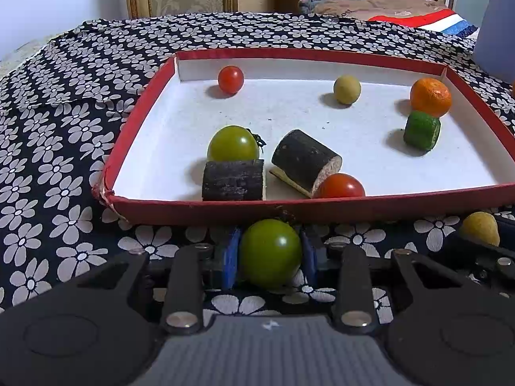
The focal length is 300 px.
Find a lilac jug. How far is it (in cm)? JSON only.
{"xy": [512, 41], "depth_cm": 36.6}
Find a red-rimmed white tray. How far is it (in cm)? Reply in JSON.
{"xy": [477, 166], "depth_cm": 22.1}
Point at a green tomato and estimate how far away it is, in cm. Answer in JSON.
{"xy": [269, 246], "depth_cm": 12.9}
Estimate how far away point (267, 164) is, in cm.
21.5
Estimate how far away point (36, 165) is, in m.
0.209
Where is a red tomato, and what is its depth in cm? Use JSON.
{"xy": [229, 78], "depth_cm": 27.4}
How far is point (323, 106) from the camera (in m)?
0.275
